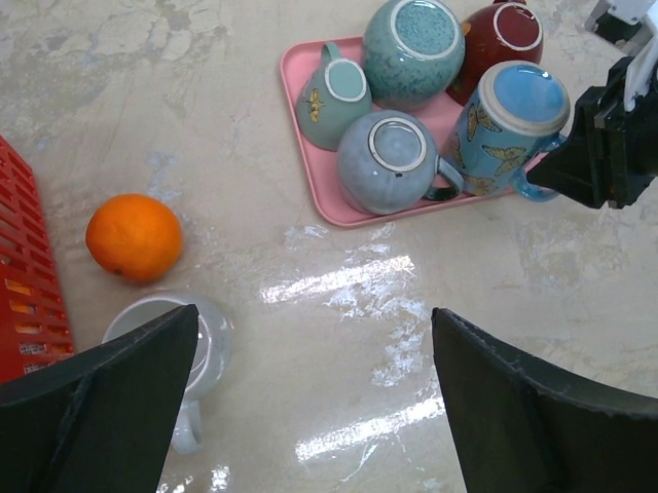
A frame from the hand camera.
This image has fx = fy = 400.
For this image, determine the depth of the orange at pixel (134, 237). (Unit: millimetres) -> 321 mm
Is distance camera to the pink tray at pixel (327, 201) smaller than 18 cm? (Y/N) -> N
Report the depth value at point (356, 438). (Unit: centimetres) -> 38.4 cm
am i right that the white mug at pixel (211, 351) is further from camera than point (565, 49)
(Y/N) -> N
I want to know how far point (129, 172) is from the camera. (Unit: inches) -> 15.8 in
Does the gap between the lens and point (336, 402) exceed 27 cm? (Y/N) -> Y
